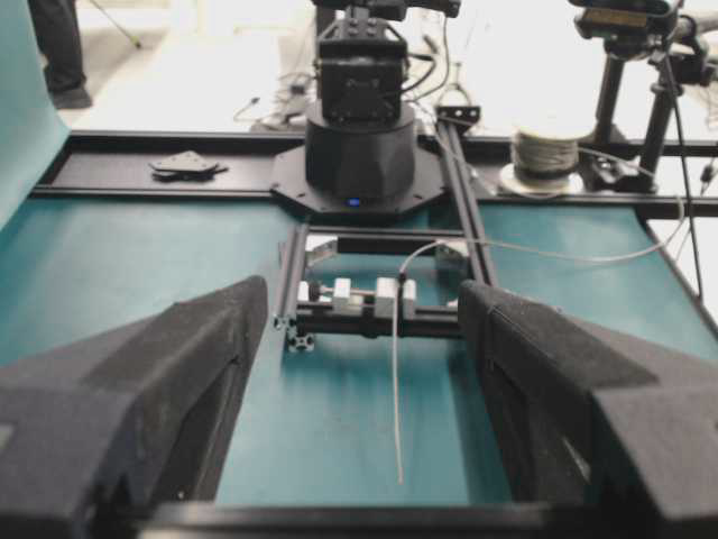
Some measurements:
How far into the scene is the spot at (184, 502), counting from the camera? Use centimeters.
Roughly 12.0 cm.
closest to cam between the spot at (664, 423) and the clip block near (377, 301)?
The nearer one is the spot at (664, 423).
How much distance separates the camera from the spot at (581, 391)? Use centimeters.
About 9.9 cm.
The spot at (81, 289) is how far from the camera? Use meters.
It's about 0.658 m away.
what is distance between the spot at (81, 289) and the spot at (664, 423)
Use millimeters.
Straight line: 636 mm.
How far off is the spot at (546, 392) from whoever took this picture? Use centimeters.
Approximately 11.4 cm.
